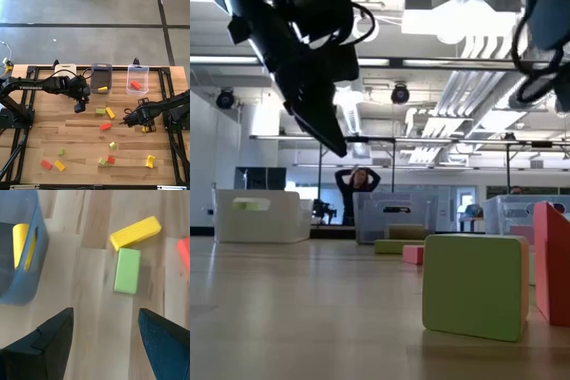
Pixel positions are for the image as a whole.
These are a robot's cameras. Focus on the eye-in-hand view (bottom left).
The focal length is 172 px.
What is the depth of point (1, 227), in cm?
26.4
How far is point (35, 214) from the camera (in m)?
0.183
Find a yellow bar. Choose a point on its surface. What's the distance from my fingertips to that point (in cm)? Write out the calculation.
Where the fingertips would meet: pixel (109, 316), depth ~ 11.0 cm
Yellow bar: pixel (135, 233), depth ~ 24.4 cm
Forward = object depth - fingertip depth = 24.4 - 11.0 = 13.4 cm
Right of the fingertips ~ 5.0 cm
Down from the fingertips ~ -9.6 cm
Distance = sqrt(forward**2 + right**2 + down**2) = sqrt(13.4**2 + 5.0**2 + (-9.6)**2) = 17.2 cm
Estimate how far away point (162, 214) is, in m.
0.265
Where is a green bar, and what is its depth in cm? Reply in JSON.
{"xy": [127, 270], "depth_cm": 23.3}
